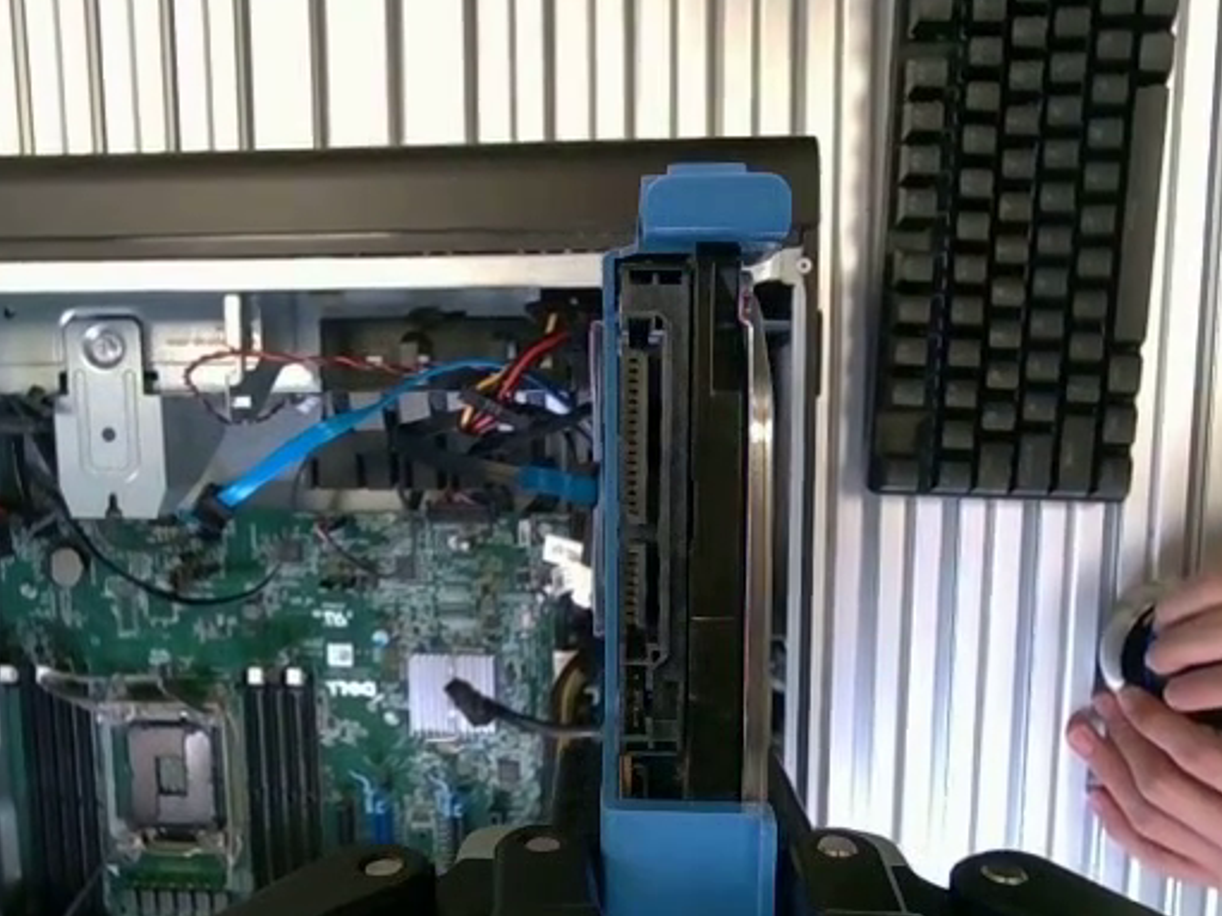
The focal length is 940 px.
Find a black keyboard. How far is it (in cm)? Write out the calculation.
Pixel: (1034, 60)
Opposite edges: (890, 191), (1155, 207)
Size in the image = √((1155 - 890)² + (207 - 191)²) = 265 px
Real size ≈ 12.0 cm
Distance from the camera = focal length × real size / size in the image = 940 × 12.0 / 265 = 42.6 cm
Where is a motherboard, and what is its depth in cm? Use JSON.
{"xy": [204, 744], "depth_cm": 50.2}
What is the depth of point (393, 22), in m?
0.474
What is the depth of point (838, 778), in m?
0.503
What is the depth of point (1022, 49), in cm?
41.9
